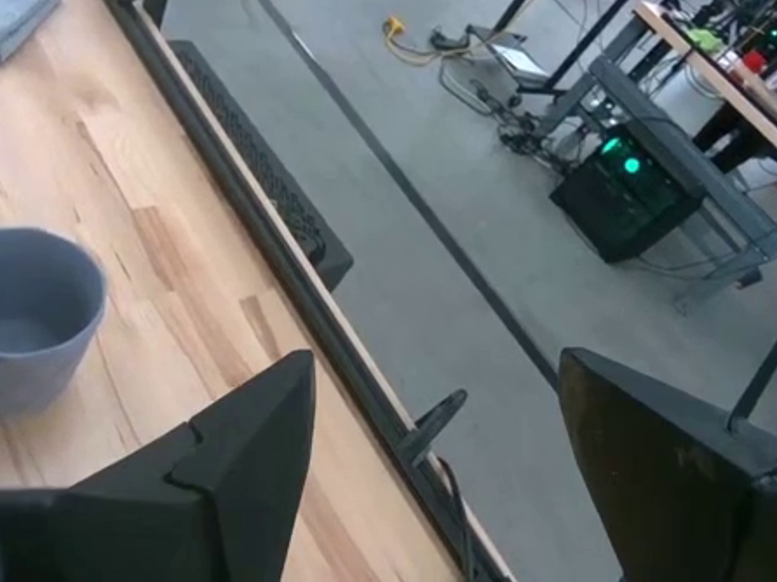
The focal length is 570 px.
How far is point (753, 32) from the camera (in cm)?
255.8
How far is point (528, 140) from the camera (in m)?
2.882
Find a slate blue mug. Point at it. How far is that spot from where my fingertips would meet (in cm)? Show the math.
Where the fingertips would meet: at (437, 367), depth ≈ 10.9 cm
Slate blue mug: at (16, 284), depth ≈ 35.7 cm
Forward = object depth - fingertip depth = 35.7 - 10.9 = 24.8 cm
Right of the fingertips ≈ -24.4 cm
Down from the fingertips ≈ -1.0 cm
Total distance = sqrt(forward^2 + right^2 + down^2) = sqrt(24.8^2 + (-24.4)^2 + (-1.0)^2) = 34.8 cm
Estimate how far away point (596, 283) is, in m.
2.485
